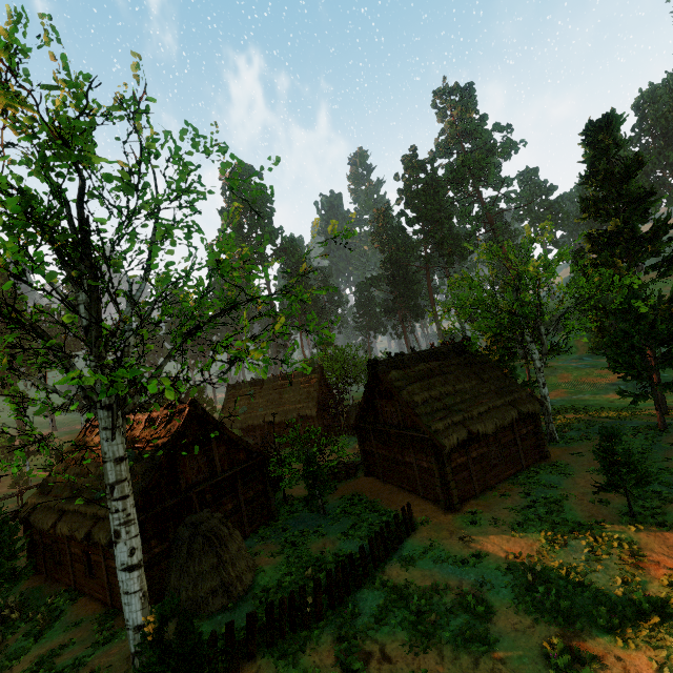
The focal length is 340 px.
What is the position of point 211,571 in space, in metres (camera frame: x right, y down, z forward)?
(-4.64, 8.75, 12.52)

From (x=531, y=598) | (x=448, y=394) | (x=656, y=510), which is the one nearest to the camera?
(x=531, y=598)

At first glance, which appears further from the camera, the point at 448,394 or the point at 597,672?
the point at 448,394

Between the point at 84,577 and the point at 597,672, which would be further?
the point at 84,577

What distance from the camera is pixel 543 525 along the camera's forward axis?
1400 centimetres

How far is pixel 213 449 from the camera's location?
18.1 m

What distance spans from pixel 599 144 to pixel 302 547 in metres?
35.9

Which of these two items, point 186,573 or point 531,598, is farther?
point 186,573

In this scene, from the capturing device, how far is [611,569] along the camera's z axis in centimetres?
1104

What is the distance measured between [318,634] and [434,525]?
24.0 ft

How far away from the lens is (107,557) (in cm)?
1466

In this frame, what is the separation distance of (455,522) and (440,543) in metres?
1.75

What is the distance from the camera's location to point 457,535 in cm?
1459

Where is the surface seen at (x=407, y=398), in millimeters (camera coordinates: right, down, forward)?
(3972, 3442, 18828)

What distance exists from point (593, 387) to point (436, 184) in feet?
143

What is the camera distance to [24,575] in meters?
17.4

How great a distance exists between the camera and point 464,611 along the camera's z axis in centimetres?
1062

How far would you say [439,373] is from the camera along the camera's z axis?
20844 millimetres

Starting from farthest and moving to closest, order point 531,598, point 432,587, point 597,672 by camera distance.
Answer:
point 432,587 > point 531,598 > point 597,672

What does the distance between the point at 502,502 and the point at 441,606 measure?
7.36 meters

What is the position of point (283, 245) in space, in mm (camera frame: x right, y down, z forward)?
(-11067, -18956, 70125)

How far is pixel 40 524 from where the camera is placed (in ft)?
58.4

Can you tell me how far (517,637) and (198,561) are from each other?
1067cm
